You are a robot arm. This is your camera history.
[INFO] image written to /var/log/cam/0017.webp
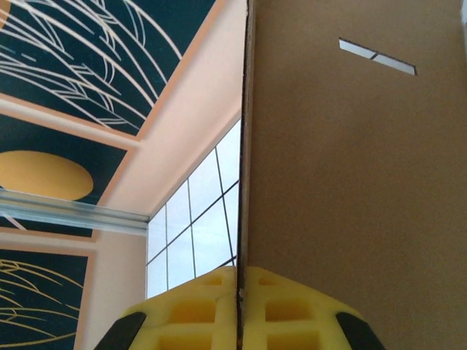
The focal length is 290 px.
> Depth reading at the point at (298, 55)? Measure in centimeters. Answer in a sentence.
The camera is separated from the point at (298, 55) by 15.8 centimetres.
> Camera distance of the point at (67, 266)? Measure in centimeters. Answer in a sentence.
Relative to the camera, the point at (67, 266) sits at a depth of 60.0 centimetres.
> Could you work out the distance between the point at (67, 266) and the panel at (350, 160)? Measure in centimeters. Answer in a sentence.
The direct distance between the point at (67, 266) and the panel at (350, 160) works out to 63.9 centimetres.
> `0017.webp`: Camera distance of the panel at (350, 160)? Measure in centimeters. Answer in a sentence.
From the look of it, the panel at (350, 160) is 14.8 centimetres from the camera.
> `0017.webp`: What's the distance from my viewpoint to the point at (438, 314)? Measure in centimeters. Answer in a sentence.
The distance between the camera and the point at (438, 314) comes out to 13.7 centimetres.
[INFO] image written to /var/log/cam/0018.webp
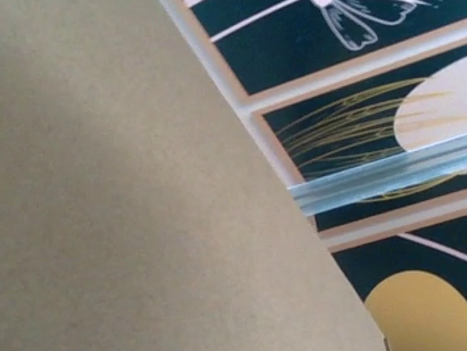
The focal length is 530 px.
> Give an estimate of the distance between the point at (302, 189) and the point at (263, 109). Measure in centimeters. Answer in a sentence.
As the crow flies, the point at (302, 189) to the point at (263, 109) is 22.5 centimetres.
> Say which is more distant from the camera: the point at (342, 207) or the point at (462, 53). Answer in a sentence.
Comparing the point at (462, 53) and the point at (342, 207), the more distant object is the point at (342, 207).
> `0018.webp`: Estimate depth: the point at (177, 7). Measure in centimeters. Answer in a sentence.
The distance between the lens and the point at (177, 7) is 55.5 centimetres.
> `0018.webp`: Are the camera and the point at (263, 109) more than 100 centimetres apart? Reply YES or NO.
NO.
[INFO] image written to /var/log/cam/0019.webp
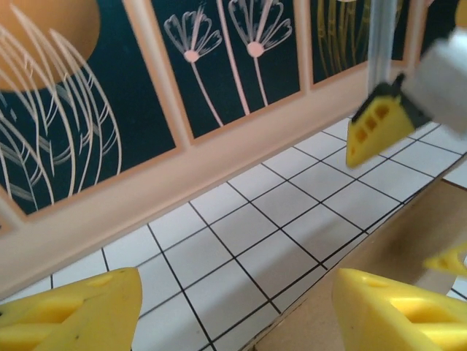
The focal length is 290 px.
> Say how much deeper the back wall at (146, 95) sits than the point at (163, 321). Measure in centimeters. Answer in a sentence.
How much farther the back wall at (146, 95) is than the point at (163, 321) from the camera: 11.8 centimetres.
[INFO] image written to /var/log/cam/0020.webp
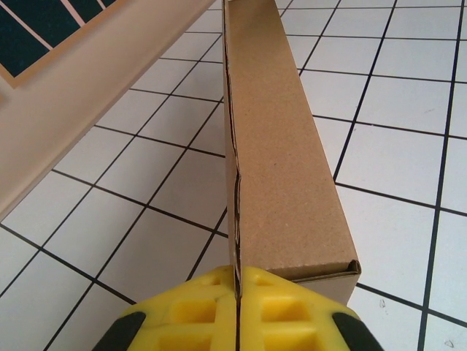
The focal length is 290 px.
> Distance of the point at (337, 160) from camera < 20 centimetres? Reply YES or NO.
NO.
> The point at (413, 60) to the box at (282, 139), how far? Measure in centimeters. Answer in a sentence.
The estimated distance from the box at (282, 139) to the point at (413, 60) is 37.4 centimetres.
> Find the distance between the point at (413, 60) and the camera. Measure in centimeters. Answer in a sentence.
Measured from the camera, the point at (413, 60) is 41.0 centimetres away.
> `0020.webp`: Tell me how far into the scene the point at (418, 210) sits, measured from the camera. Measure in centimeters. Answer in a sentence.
Along the camera's viewing axis, the point at (418, 210) is 27.9 centimetres out.
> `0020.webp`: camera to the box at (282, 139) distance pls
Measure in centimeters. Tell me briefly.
The box at (282, 139) is at a depth of 15.7 centimetres.
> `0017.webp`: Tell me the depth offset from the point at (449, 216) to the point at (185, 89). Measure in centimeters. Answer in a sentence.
The offset in depth of the point at (185, 89) relative to the point at (449, 216) is 29.2 centimetres.
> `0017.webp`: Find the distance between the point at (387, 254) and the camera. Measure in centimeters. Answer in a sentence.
The distance between the camera and the point at (387, 254) comes out to 13.9 centimetres.
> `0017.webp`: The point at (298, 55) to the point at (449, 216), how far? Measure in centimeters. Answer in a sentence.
The distance separating the point at (298, 55) and the point at (449, 216) is roughly 11.8 centimetres.
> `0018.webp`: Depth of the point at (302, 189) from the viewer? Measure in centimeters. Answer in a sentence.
The camera sees the point at (302, 189) at a depth of 88.5 centimetres.
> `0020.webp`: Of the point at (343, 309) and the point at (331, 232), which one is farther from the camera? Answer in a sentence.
Checking the point at (331, 232) against the point at (343, 309), the farther from the camera turns out to be the point at (331, 232).
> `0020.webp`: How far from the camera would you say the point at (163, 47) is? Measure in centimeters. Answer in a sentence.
From where the picture was taken, the point at (163, 47) is about 61.0 centimetres away.
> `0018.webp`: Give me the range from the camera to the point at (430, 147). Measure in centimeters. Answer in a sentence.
The image puts the point at (430, 147) at a depth of 82.1 centimetres.
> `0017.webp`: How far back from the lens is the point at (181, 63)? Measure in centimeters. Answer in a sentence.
The point at (181, 63) has a depth from the camera of 40.8 centimetres.
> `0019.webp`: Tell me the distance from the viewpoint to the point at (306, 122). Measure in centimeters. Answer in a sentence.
The camera is separated from the point at (306, 122) by 78.8 centimetres.
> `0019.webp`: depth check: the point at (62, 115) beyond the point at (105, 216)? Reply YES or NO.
NO.
